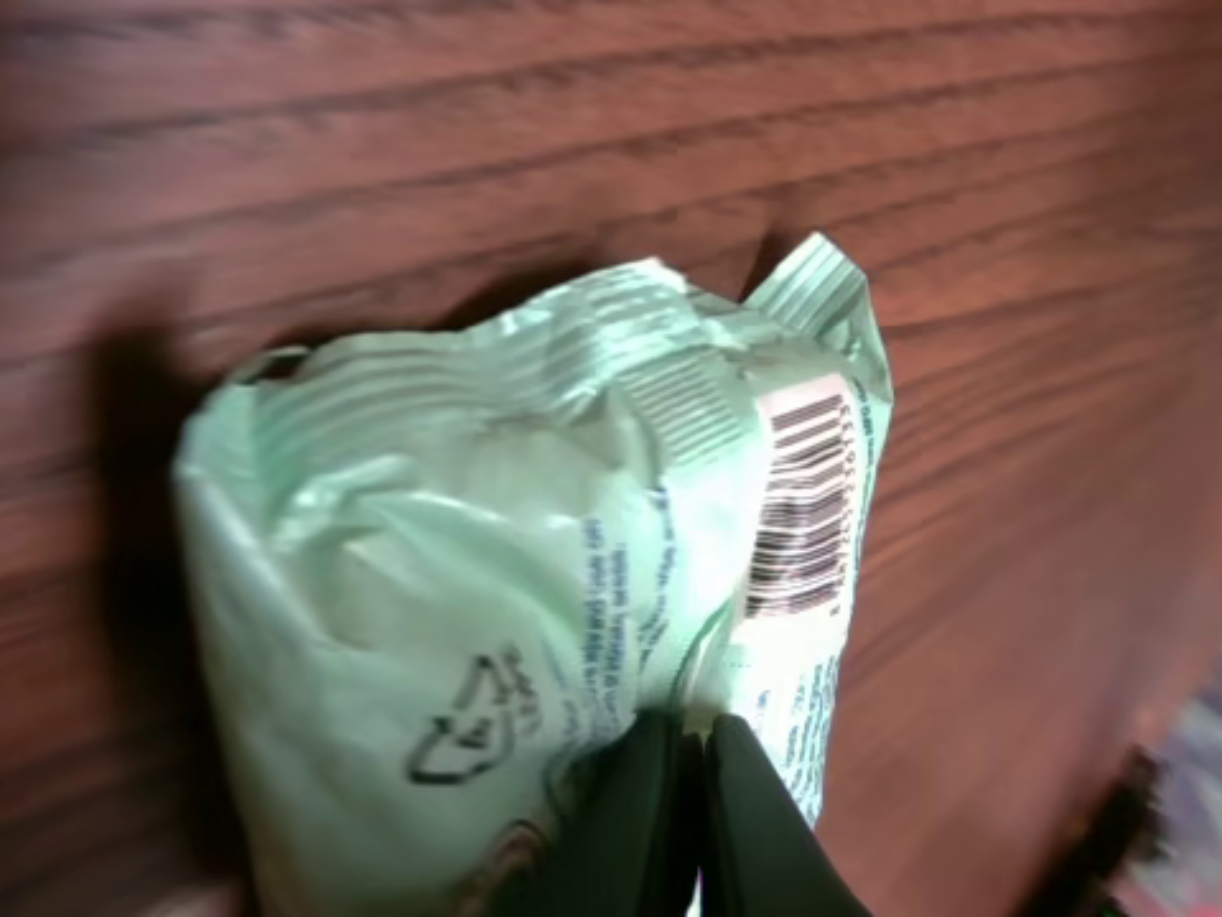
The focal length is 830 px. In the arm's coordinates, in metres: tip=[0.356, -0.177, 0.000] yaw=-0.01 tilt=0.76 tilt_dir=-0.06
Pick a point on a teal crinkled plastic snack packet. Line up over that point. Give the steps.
Teal crinkled plastic snack packet: pixel (520, 518)
Going straight down, the gripper lands at: (595, 688)
Gap right in the picture ≈ -0.018 m
Gap up in the picture ≈ 0.040 m
Picture right, in the arm's axes = (cos(yaw), sin(yaw)) = (cos(-0.01), sin(-0.01)) = (1.000, -0.010)
Picture up, in the arm's axes = (-sin(yaw), cos(yaw)) = (0.010, 1.000)
Move = gap right × picture right + gap up × picture up = -0.018 × (1.000, -0.010) + 0.040 × (0.010, 1.000) = (-0.018, 0.040) m
Target = tip + move = (0.356, -0.177) + (-0.018, 0.040) = (0.338, -0.137) m
Distance to move = √((-0.018)² + 0.040²) = 0.044 m
Lined up to begin with (within 0.02 m)? 0.044 ≥ 0.02, so no
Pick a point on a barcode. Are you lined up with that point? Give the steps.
Barcode: pixel (805, 531)
Going straight down, the gripper lands at: (595, 688)
Gap right in the picture ≈ 0.015 m
Gap up in the picture ≈ 0.026 m
Picture right, in the arm's axes = (cos(yaw), sin(yaw)) = (cos(-0.01), sin(-0.01)) = (1.000, -0.010)
Picture up, in the arm's axes = (-sin(yaw), cos(yaw)) = (0.010, 1.000)
Move = gap right × picture right + gap up × picture up = 0.015 × (1.000, -0.010) + 0.026 × (0.010, 1.000) = (0.015, 0.026) m
Target = tip + move = (0.356, -0.177) + (0.015, 0.026) = (0.371, -0.151) m
Distance to move = √(0.015² + 0.026²) = 0.030 m
Lined up (within 0.02 m)? 0.030 ≥ 0.02, so no
